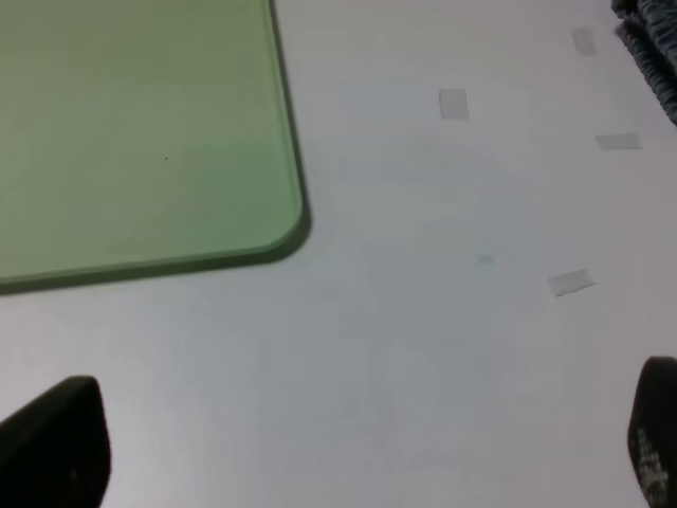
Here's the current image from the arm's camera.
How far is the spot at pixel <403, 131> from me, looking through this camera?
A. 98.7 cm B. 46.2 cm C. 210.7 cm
B
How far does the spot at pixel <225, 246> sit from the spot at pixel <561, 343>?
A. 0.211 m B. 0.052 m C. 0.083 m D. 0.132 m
A
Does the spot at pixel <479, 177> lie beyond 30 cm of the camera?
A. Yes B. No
A
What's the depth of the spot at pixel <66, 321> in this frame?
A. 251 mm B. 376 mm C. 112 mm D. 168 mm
B
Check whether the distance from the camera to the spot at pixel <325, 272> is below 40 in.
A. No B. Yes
B
